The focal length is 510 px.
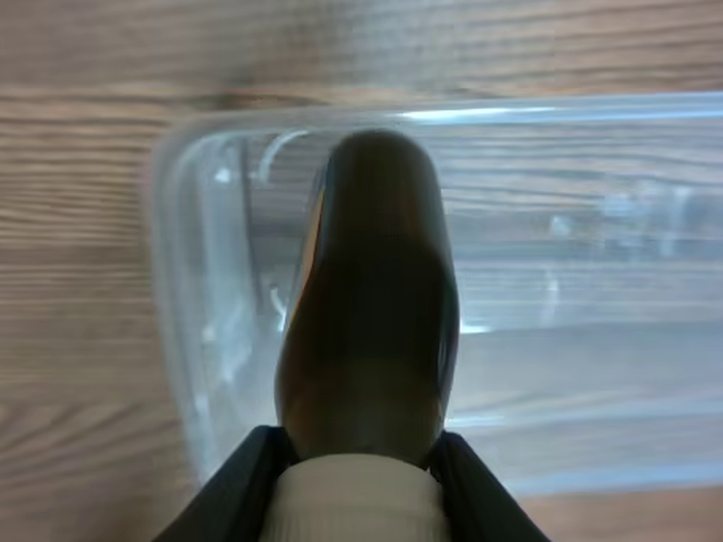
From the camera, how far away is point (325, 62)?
22.0 centimetres

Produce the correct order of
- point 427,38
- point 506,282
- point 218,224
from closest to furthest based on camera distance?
point 427,38 → point 218,224 → point 506,282

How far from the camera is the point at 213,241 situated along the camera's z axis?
246 mm

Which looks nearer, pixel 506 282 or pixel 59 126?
pixel 59 126

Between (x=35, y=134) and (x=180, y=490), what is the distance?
0.21m

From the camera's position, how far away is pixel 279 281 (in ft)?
0.84

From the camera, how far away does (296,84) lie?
0.22 m

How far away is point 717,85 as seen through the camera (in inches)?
9.18

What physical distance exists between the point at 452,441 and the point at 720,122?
23.7cm

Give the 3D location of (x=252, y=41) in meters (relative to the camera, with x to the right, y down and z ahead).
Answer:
(-0.046, -0.097, 0.215)

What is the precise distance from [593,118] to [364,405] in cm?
20.3

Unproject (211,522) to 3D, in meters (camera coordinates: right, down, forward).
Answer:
(-0.018, 0.030, 0.060)

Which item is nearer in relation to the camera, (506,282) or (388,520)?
(388,520)

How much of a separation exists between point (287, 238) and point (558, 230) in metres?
0.13

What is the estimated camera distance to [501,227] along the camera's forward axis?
25.2 centimetres

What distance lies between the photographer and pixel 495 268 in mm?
260

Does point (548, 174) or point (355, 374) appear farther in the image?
point (548, 174)

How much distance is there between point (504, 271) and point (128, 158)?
0.618ft

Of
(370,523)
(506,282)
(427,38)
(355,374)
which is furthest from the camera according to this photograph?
(506,282)

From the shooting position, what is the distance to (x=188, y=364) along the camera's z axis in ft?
0.89

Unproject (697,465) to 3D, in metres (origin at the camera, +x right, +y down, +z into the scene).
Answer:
(0.212, 0.123, 0.321)

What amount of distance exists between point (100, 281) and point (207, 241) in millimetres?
58

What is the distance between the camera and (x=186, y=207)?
0.24 metres
